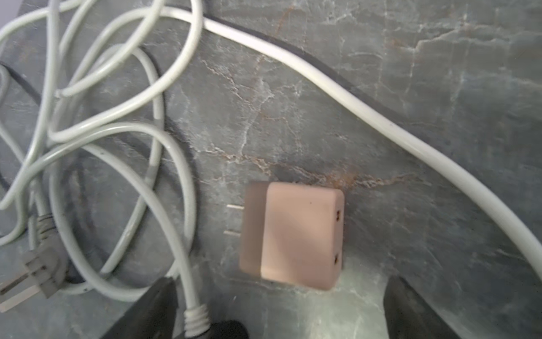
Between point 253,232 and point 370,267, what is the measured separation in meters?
0.058

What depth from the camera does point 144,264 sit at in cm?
20.8

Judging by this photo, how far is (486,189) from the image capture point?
11.3cm

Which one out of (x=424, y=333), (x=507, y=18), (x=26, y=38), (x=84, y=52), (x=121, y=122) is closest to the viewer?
(x=424, y=333)

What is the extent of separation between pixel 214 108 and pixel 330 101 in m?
0.079

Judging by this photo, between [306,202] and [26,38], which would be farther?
[26,38]

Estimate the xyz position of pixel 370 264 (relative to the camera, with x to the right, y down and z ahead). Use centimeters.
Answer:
(4.8, 4.1, 14.1)

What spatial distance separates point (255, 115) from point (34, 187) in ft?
0.655

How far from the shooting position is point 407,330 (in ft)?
0.267

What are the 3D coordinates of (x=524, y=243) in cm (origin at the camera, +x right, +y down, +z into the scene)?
(9.4, 2.5, 10.6)

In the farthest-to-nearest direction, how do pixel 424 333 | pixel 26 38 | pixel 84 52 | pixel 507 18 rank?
pixel 26 38
pixel 84 52
pixel 507 18
pixel 424 333

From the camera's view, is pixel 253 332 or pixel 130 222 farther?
pixel 130 222

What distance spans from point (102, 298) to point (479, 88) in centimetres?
26.8

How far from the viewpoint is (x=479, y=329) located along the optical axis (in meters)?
0.122

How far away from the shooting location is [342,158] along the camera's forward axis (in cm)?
14.9

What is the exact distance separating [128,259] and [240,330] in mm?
99

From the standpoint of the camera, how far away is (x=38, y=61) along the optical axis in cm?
29.6

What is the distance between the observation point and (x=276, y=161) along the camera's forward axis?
6.53 inches

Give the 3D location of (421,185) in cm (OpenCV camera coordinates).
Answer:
(7.0, 0.7, 13.3)

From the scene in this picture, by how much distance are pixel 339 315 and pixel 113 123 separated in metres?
0.183

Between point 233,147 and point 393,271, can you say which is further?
point 233,147

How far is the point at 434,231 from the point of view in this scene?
0.426 ft

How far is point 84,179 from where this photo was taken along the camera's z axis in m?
0.245
